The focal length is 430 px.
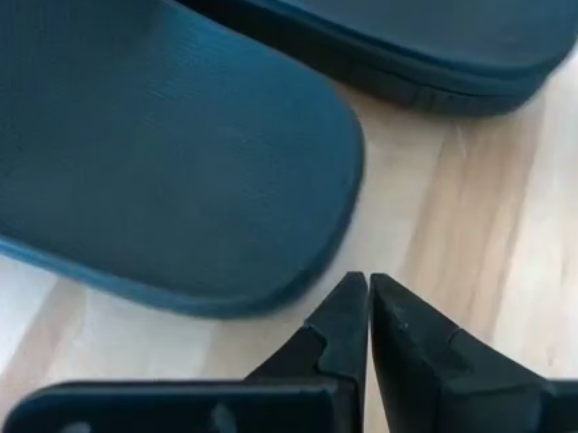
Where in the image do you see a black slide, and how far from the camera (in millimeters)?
(126, 159), 121 millimeters

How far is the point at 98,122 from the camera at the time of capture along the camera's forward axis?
0.402 ft

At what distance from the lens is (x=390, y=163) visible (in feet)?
0.484

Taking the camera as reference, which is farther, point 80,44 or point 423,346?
point 80,44

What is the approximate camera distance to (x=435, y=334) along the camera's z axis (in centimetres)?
7.0

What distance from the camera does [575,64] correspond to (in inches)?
6.58

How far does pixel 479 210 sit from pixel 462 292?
3.0 centimetres

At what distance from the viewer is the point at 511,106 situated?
145mm

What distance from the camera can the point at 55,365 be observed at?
0.404 ft

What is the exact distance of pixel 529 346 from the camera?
13.3 cm

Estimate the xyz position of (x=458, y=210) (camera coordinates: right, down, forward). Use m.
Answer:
(0.058, -0.002, 0.145)

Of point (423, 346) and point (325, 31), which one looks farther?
point (325, 31)

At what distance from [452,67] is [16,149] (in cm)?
12.4

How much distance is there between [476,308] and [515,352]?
0.060 ft

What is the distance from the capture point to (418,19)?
5.26 inches

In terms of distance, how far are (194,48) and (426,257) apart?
97mm

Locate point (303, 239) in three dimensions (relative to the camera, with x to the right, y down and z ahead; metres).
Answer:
(0.004, 0.006, 0.120)
